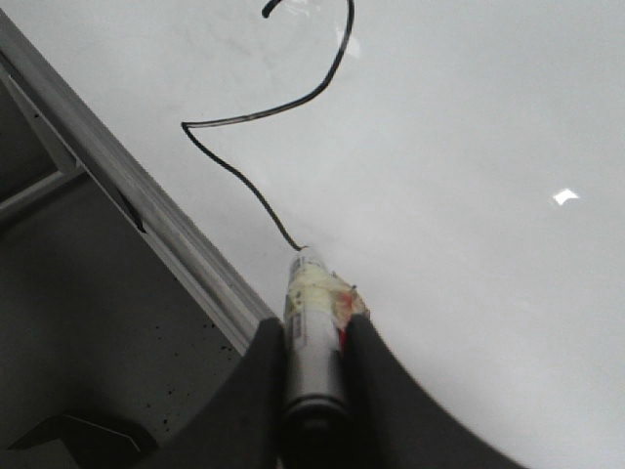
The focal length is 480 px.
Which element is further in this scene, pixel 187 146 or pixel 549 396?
pixel 187 146

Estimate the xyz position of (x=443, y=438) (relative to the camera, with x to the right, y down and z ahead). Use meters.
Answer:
(0.018, 0.030, 0.067)

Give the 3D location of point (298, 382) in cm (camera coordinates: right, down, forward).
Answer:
(-0.3, 2.9, 8.8)

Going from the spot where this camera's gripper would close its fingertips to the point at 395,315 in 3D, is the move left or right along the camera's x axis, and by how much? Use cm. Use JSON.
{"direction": "right", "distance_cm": 3.3}

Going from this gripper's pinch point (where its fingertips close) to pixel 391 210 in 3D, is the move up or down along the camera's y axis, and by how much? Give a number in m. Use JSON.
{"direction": "up", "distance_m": 0.037}

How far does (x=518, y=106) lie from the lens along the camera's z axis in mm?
170

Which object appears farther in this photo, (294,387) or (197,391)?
(197,391)

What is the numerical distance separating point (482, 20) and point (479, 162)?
0.051 metres

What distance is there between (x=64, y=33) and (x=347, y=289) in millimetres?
256

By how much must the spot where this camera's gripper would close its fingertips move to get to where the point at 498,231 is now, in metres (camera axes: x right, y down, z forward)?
(0.067, -0.029, 0.061)

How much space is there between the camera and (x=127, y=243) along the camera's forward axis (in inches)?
48.23

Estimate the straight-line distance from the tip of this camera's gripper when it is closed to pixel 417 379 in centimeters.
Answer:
10.0

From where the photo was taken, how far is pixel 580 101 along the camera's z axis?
0.161 meters

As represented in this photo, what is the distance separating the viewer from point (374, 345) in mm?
96

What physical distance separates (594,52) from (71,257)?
1.259m

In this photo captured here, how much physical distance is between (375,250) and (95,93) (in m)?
0.194

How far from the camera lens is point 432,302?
0.194 m

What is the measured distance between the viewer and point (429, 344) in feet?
0.645

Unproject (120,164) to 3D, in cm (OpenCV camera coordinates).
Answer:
(-11.2, -3.4, 27.4)

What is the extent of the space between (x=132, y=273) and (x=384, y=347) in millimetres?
1194

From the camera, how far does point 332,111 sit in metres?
0.206

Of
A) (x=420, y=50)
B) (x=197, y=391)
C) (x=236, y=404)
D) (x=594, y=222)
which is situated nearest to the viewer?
(x=236, y=404)

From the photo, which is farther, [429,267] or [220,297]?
[220,297]

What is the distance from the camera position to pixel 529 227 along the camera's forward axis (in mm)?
173

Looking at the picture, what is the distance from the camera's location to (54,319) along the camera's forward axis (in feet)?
3.692

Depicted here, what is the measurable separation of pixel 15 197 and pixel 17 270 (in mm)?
175

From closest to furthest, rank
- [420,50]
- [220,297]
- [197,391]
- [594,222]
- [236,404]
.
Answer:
1. [236,404]
2. [594,222]
3. [420,50]
4. [220,297]
5. [197,391]
